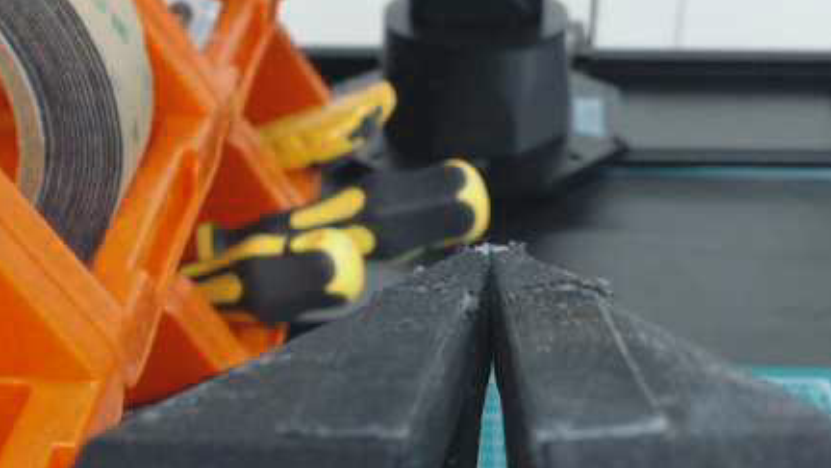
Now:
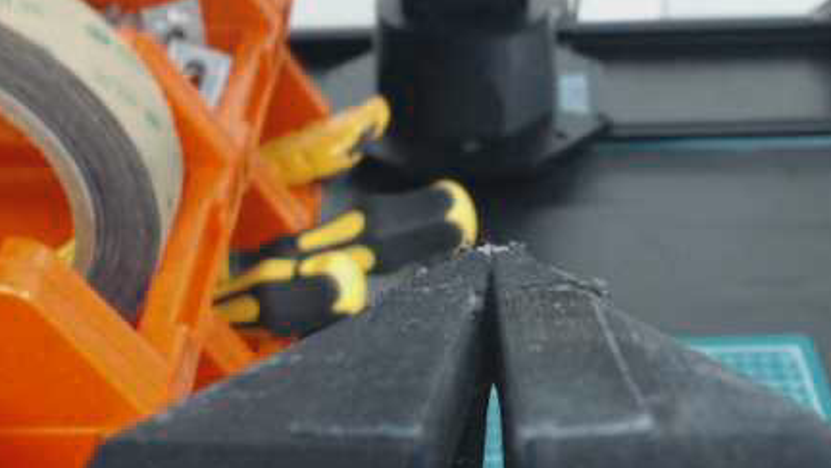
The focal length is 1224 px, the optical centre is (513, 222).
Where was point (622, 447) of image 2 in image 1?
on the gripper
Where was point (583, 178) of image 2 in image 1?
[598, 200]
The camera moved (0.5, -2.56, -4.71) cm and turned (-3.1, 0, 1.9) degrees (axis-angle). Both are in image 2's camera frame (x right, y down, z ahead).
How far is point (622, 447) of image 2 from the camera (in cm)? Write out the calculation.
Match in image 1: it moves with the camera, so can't triangulate
Depth by eye ≈ 6.1 cm
